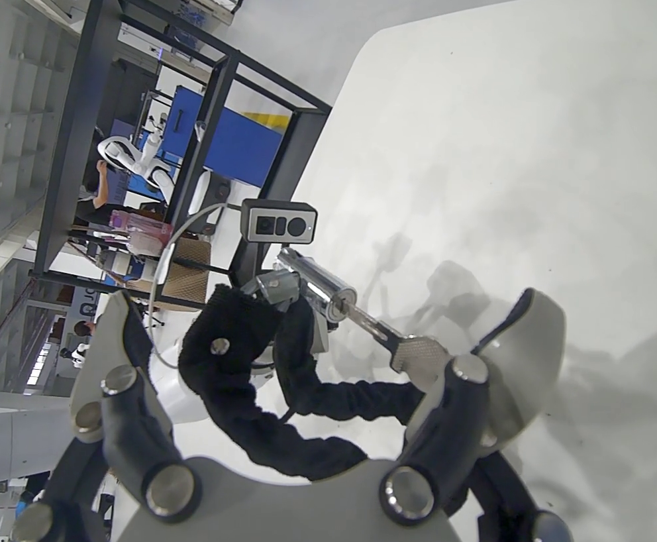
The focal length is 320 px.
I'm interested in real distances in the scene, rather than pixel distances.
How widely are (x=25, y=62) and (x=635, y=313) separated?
25.806 ft

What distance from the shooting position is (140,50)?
4.485 meters

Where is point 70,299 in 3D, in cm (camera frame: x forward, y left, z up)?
(511.8, 459.4, -51.5)

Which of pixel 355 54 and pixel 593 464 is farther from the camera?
pixel 355 54

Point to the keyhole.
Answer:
[344, 303]

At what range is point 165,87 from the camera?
428.0 cm

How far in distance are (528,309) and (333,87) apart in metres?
2.432

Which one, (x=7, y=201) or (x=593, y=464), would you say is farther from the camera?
(x=7, y=201)

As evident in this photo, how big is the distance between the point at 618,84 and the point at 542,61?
7.8 centimetres

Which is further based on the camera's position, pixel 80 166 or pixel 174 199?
pixel 174 199

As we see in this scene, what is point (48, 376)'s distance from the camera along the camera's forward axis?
4.651m

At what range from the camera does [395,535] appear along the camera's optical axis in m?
0.051

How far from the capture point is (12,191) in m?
5.089

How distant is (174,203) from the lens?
3.873ft

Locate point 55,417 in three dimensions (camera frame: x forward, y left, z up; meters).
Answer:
(0.397, 0.386, -0.208)

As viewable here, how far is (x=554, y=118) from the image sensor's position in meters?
0.273

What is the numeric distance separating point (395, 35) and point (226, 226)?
2983 mm

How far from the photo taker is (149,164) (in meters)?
2.798
